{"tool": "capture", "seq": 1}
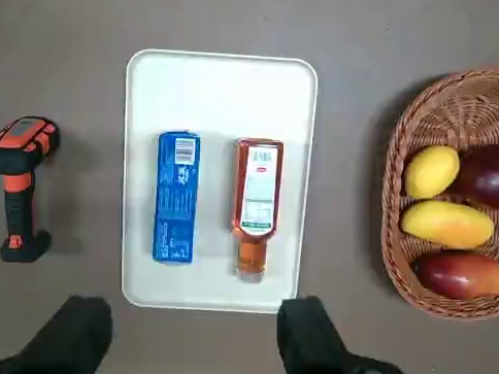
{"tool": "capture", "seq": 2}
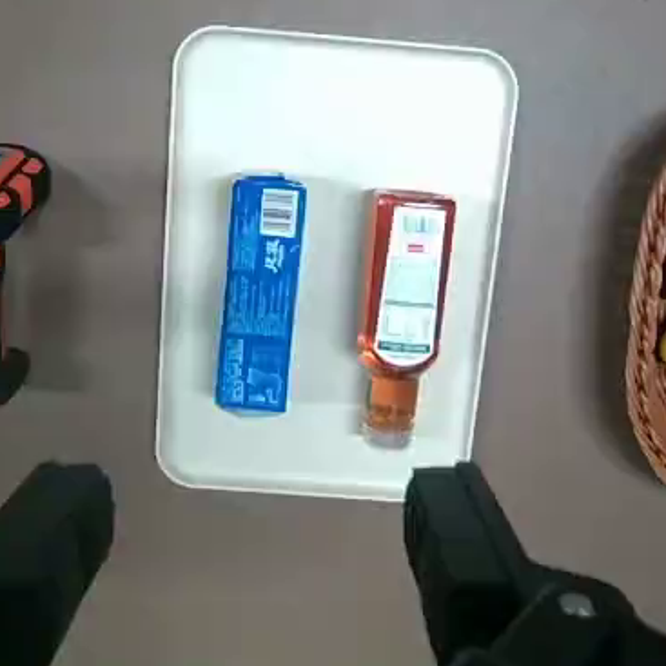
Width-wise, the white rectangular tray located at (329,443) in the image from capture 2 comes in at 26.8cm.
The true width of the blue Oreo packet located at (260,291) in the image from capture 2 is 5.3cm.
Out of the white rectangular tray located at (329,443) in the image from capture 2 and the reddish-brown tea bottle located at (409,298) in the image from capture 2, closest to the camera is the reddish-brown tea bottle.
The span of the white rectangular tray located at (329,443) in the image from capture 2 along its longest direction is 38.1cm.
